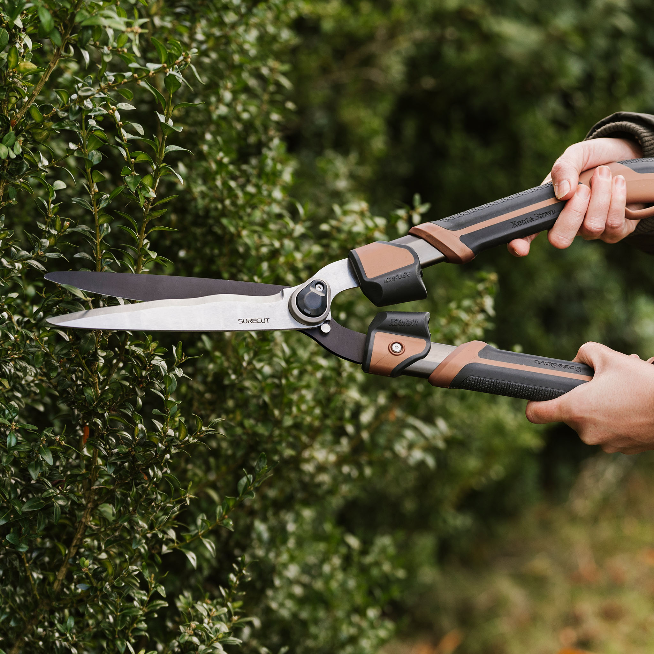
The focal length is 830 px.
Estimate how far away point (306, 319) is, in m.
0.748
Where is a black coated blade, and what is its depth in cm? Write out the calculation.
Position in the image: (199, 289)
Edge pixels: (48, 273), (364, 338)
Span in pixels = sqrt((364 - 48)^2 + (338 - 273)^2) = 323 px
True span ≈ 27.7 cm
Depth = focal length * true span / span in pixels = 830 * 27.7 / 323 = 71.2 cm
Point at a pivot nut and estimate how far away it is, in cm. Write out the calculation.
Position in the image: (311, 302)
Edge pixels: (299, 320), (324, 281)
Span in pixels = sqrt((324 - 299)^2 + (320 - 281)^2) = 46 px
True span ≈ 4.2 cm
Depth = focal length * true span / span in pixels = 830 * 4.2 / 46 = 75.8 cm
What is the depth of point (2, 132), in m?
0.658
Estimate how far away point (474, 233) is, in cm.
77.4
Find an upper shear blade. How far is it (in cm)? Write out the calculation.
Position in the image: (207, 311)
Edge pixels: (53, 324), (356, 285)
Span in pixels = sqrt((356 - 53)^2 + (324 - 285)^2) = 305 px
True span ≈ 26.0 cm
Depth = focal length * true span / span in pixels = 830 * 26.0 / 305 = 70.8 cm
